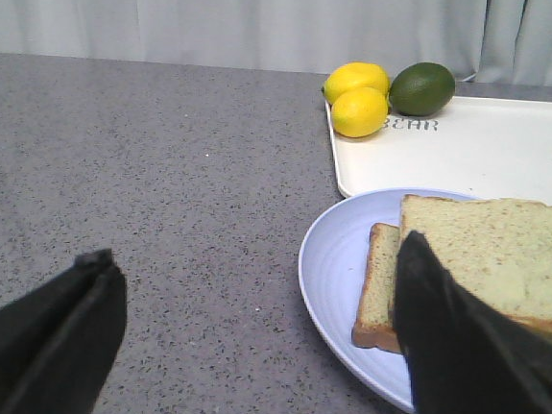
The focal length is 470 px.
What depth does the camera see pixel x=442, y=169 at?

511 millimetres

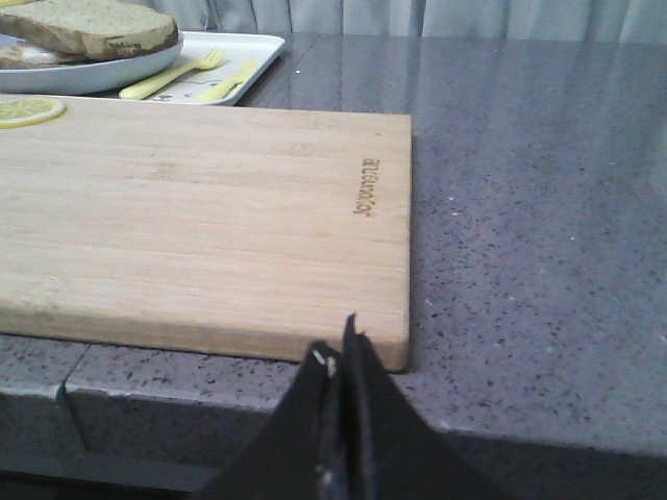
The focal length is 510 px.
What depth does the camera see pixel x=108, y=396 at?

182 millimetres

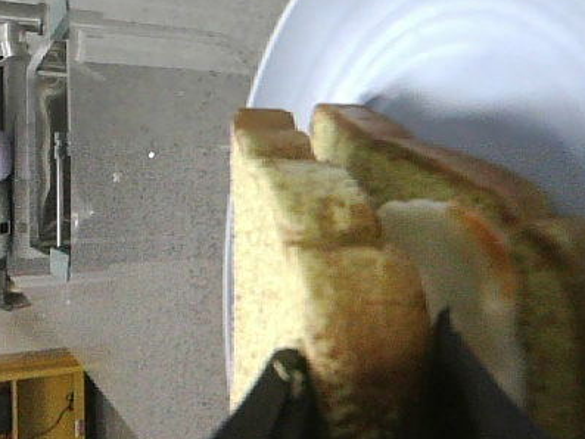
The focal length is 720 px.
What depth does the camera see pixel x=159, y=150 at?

523 millimetres

